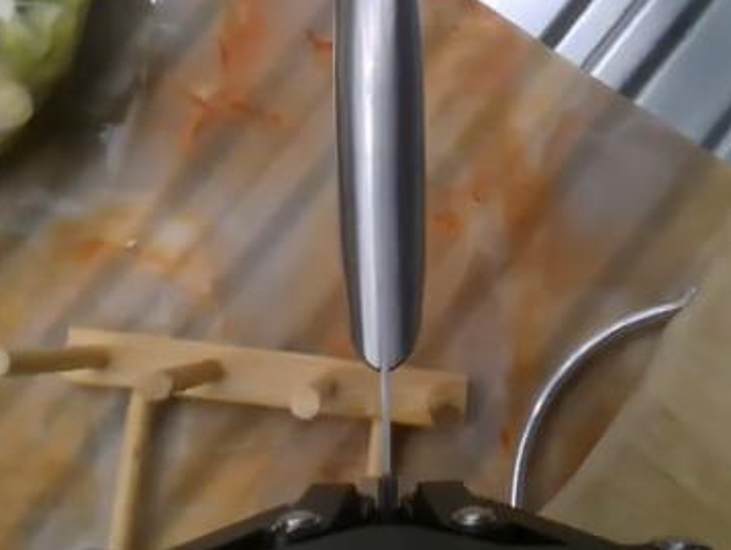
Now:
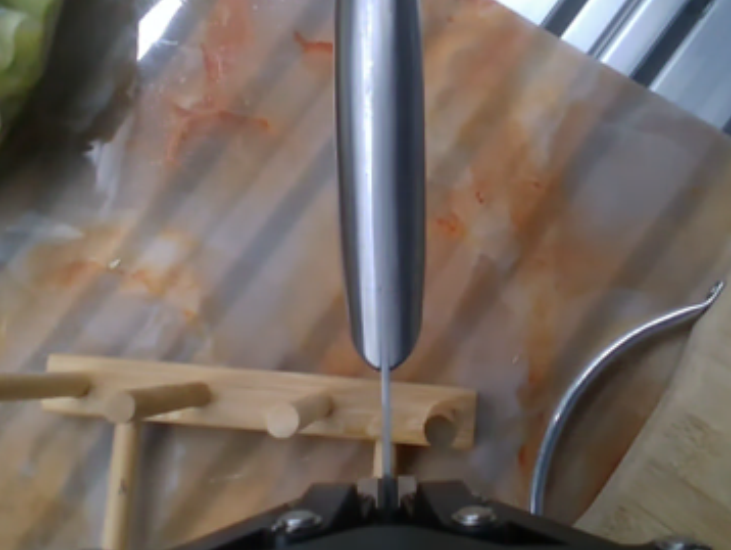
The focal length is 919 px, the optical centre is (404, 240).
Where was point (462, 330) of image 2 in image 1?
[455, 319]
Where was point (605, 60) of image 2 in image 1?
[595, 74]
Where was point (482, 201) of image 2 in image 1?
[479, 200]
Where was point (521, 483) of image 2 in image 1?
[504, 464]
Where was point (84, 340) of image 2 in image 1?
[100, 314]
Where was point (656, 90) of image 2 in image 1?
[641, 105]
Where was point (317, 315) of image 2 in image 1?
[320, 300]
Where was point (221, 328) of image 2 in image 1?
[231, 307]
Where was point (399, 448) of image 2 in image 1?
[392, 426]
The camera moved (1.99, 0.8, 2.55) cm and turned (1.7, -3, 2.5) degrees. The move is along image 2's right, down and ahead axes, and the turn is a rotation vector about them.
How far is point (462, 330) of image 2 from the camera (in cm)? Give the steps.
Match in image 1: (455, 319)
Lens distortion: small
Corrected for the turn = (455, 319) rotated by (-1.7, 3, -2.5) degrees = (508, 344)
Shift in x = 508 − 462 = 46 px
Pixels from centre = 508 − 404 = 104 px
Depth = (focal length × move right − pixels from centre × move ahead) / shift = (919 × 1.99 − 104 × 2.55) / 46 = (1828.81 − 265.2) / 46 = 1563.61 / 46 = 34.0 cm
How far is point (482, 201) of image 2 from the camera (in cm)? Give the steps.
Match in image 1: (479, 200)
Lens distortion: small
Corrected for the turn = (479, 200) rotated by (-1.7, 3, -2.5) degrees = (526, 223)
Shift in x = 526 − 482 = 44 px
Pixels from centre = 526 − 404 = 122 px
Depth = (focal length × move right − pixels from centre × move ahead) / shift = (919 × 1.99 − 122 × 2.55) / 44 = (1828.81 − 311.1) / 44 = 1517.71 / 44 = 34.5 cm
